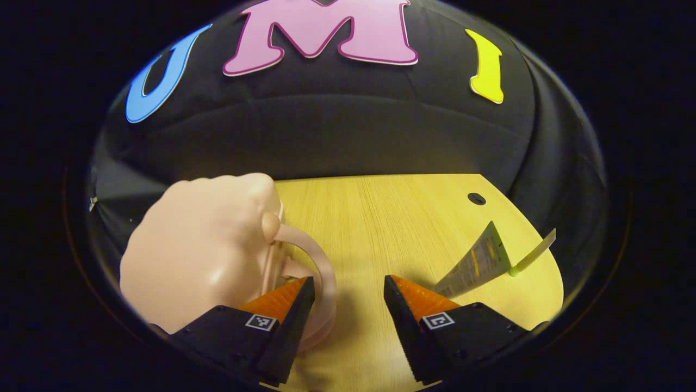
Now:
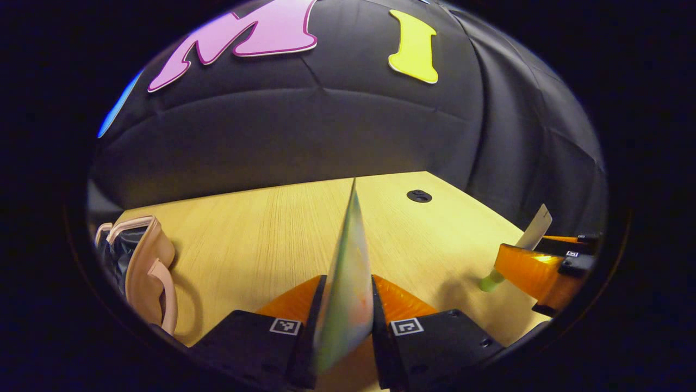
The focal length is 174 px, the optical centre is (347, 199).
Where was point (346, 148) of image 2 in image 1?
[429, 152]
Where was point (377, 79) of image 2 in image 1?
[460, 98]
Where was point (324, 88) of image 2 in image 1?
[421, 100]
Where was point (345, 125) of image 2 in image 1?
[432, 133]
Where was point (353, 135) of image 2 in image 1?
[436, 142]
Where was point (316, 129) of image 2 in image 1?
[411, 134]
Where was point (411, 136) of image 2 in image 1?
[475, 146]
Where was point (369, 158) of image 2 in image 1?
[443, 161]
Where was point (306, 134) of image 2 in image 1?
[402, 137]
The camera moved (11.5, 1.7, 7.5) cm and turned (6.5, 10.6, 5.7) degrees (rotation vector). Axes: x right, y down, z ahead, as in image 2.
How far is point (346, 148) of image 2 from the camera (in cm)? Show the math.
In image 1: (429, 152)
Lens distortion: too large to triangulate
Depth ≈ 34.3 cm
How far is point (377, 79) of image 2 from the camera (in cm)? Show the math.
In image 1: (460, 98)
Lens distortion: too large to triangulate
Depth ≈ 26.3 cm
